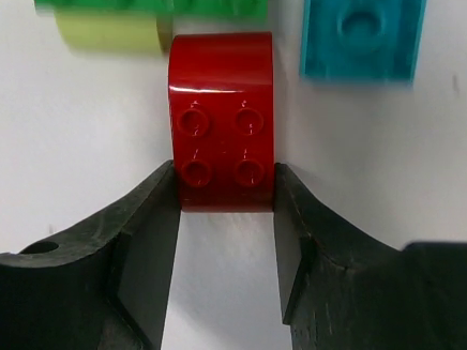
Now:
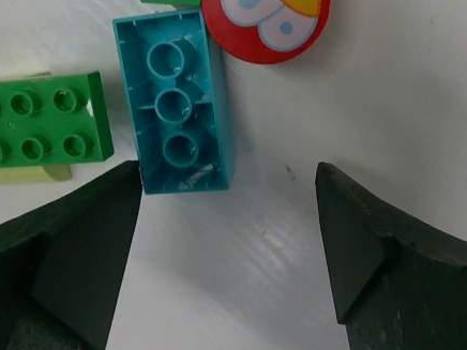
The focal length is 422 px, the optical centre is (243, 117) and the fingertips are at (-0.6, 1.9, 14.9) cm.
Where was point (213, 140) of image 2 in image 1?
[410, 24]
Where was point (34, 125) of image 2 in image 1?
out of view
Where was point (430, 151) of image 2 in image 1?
out of view
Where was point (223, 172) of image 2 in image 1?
[411, 68]
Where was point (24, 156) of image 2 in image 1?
out of view
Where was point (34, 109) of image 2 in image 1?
out of view
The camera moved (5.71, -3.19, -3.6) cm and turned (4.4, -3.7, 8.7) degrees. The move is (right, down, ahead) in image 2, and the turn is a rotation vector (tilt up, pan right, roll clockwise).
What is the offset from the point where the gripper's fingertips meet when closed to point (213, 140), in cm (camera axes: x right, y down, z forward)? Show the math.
In image 1: (410, 24)
Lens distortion: small
Corrected for the turn = (410, 24) rotated by (-4.4, 3.7, -8.7) degrees = (425, 29)
Shift in x = 425 − 213 = 212 px
Pixels from centre = 425 − 243 = 182 px
Depth = (focal length × move right − pixels from centre × move ahead) ÷ shift = (422 × 5.71 − 182 × (-3.6)) ÷ 212 = (2409.62 − (-655.2)) ÷ 212 = 3064.82 ÷ 212 = 14.5 cm
Right of the camera = (x − centre x) × depth ÷ focal length = (213 − 243) × 14.5 ÷ 422 = -1.0 cm
Down from the camera = (y − centre y) × depth ÷ focal length = (140 − 117) × 14.5 ÷ 422 = 0.8 cm
Offset = (right, down, depth) − fingertips = (-1.0, 0.8, 14.5) − (-0.6, 1.9, 14.9) = (-0.4, -1.1, -0.4) cm
Would the fingertips close on that exact spot? maybe
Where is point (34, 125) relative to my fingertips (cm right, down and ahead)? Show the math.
In image 1: out of view, so can't triangulate
Depth by eye ≈ 14.3 cm
Right of the camera = (x − centre x) × depth ÷ focal length = (34 − 243) × 14.3 ÷ 422 = -7.1 cm
Down from the camera = (y − centre y) × depth ÷ focal length = (125 − 117) × 14.3 ÷ 422 = 0.3 cm
Offset = (right, down, depth) − fingertips = (-7.1, 0.3, 14.3) − (-0.6, 1.9, 14.9) = (-6.5, -1.6, -0.6) cm
Would the fingertips close on that exact spot? no
